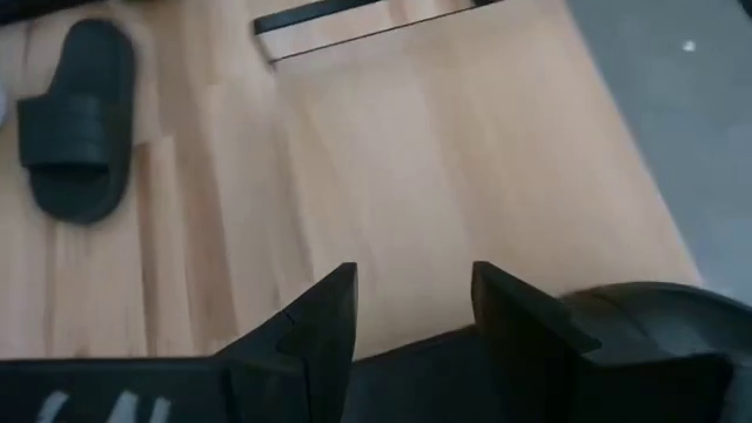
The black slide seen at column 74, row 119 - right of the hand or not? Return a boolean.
false

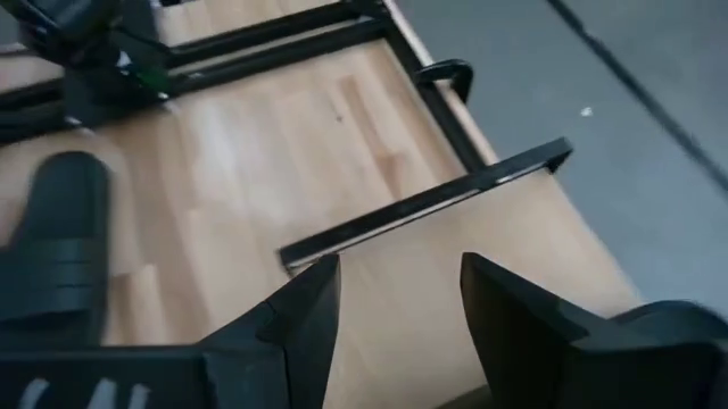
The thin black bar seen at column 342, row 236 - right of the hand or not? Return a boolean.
false

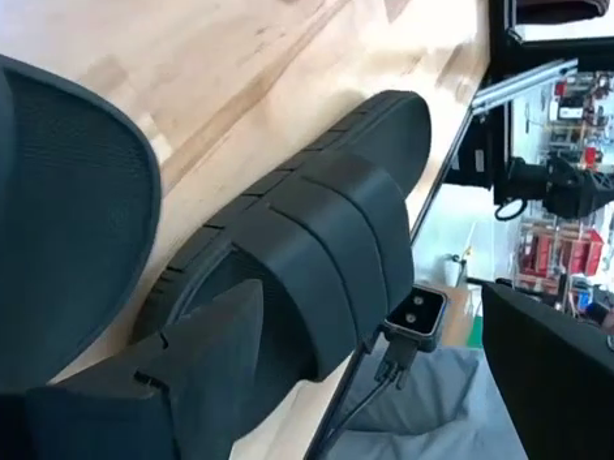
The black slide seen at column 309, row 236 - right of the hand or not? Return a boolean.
false

